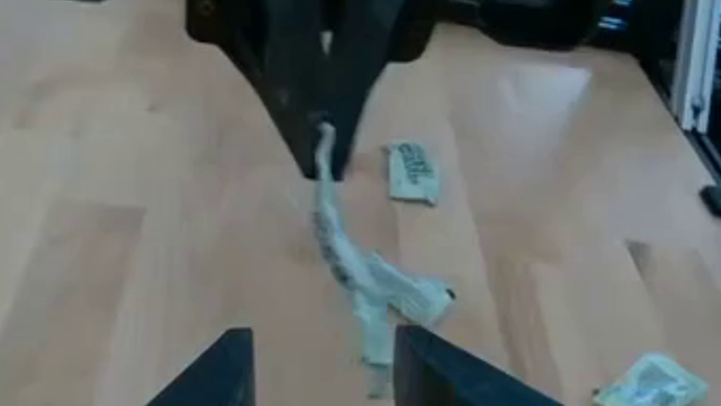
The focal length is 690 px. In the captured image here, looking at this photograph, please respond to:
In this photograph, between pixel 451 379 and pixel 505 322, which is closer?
pixel 451 379

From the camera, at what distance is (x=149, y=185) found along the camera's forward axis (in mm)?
369

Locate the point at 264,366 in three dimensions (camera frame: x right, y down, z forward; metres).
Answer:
(-0.043, 0.073, 0.301)

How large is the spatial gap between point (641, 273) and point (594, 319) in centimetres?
5.7

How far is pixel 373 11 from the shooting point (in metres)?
0.172

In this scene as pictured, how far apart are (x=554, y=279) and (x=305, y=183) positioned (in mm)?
147

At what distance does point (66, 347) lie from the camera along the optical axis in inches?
11.09

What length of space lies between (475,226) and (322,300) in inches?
4.55

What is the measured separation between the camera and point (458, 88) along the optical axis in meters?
0.525

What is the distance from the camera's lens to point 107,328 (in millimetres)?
294

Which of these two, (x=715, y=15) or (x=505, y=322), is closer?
(x=505, y=322)

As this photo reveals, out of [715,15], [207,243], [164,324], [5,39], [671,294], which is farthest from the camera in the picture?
[715,15]

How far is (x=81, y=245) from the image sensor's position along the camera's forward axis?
12.81 inches

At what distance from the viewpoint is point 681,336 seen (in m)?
0.384

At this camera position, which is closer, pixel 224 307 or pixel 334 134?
pixel 334 134

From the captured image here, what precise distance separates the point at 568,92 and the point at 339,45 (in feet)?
1.397

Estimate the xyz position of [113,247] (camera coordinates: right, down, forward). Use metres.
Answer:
(-0.123, 0.022, 0.329)

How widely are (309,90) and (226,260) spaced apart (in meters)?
0.198

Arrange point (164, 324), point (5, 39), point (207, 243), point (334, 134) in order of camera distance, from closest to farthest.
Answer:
point (334, 134)
point (164, 324)
point (207, 243)
point (5, 39)

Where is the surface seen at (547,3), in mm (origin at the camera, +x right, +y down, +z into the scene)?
(60, -65, 239)

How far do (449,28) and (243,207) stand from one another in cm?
29.8

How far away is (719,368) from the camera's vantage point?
0.373 m

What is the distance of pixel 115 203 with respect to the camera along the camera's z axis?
1.156 ft
